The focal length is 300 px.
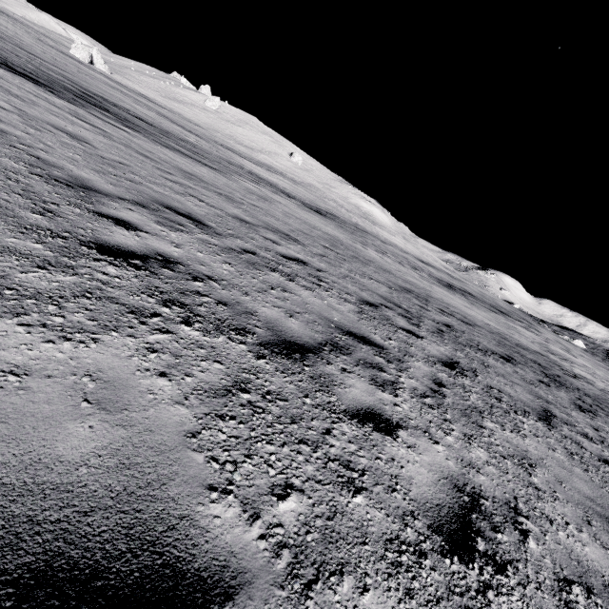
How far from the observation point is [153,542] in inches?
52.7

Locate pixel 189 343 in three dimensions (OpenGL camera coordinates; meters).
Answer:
(-1.00, -0.34, -2.65)

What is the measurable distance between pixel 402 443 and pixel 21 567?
107 inches

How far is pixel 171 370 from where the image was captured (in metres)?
2.27

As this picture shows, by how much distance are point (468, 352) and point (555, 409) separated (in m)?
2.16

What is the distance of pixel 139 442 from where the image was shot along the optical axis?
169 centimetres

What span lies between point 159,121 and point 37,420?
34.7m

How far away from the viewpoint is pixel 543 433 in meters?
5.24

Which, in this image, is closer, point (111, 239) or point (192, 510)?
point (192, 510)

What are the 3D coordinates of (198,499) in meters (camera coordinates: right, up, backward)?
(-0.55, -1.01, -1.59)

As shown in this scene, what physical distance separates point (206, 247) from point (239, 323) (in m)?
2.16

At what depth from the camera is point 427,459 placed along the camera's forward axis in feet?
9.53

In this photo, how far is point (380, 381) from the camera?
12.7ft

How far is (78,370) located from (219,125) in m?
78.5

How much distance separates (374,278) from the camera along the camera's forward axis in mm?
10820

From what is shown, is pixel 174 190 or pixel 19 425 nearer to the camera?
pixel 19 425

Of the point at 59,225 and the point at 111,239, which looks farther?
the point at 111,239

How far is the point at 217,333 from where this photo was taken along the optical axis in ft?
9.83

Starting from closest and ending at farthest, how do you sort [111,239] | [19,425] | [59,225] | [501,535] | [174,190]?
[19,425]
[501,535]
[59,225]
[111,239]
[174,190]

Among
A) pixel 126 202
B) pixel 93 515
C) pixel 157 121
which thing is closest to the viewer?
pixel 93 515

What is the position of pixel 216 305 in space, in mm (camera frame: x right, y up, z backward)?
(-1003, -16, -3469)

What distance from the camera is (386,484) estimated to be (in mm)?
2344

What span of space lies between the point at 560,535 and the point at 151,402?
3873 mm
